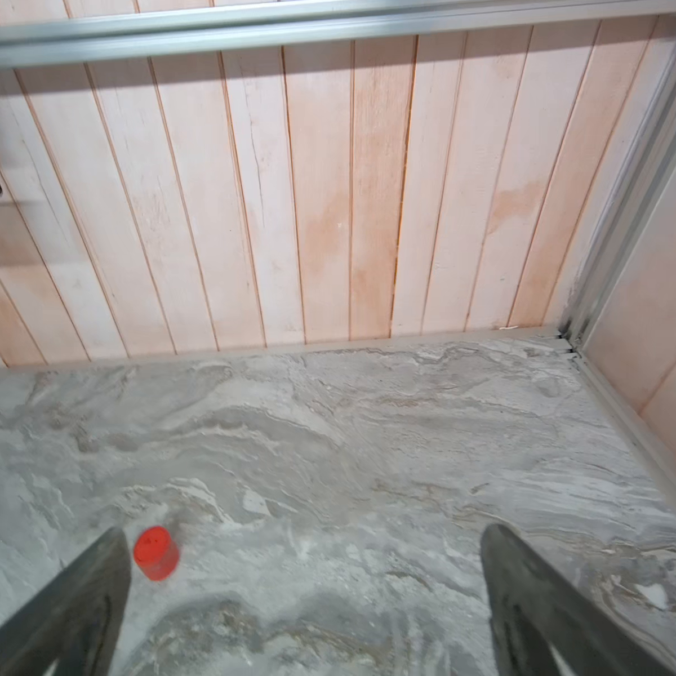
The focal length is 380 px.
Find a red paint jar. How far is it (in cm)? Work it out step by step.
Location: (157, 552)
Endpoints: (142, 532), (170, 574)
Apparent size = sqrt((170 - 142)^2 + (574 - 532)^2) = 50 px
True size ≈ 4.5 cm
Distance = focal length * true size / apparent size = 380 * 4.5 / 50 = 34.2 cm
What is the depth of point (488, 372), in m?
0.52
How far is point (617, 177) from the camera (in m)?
0.44
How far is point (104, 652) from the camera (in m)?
0.08
